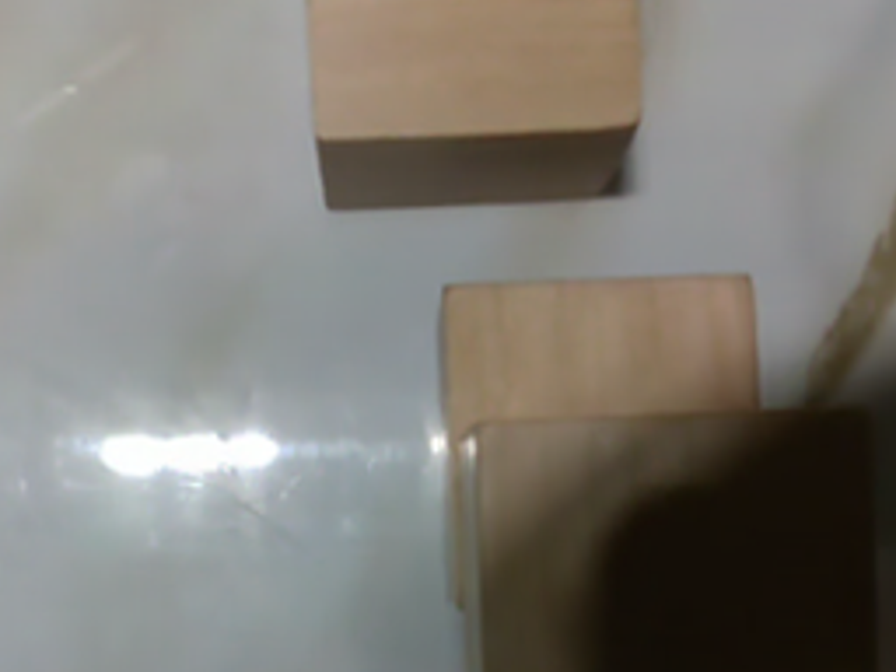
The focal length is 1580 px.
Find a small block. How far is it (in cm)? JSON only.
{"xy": [561, 348], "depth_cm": 24.1}
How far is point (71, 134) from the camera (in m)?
0.288
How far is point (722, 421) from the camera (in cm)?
19.6
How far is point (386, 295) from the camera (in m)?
0.290
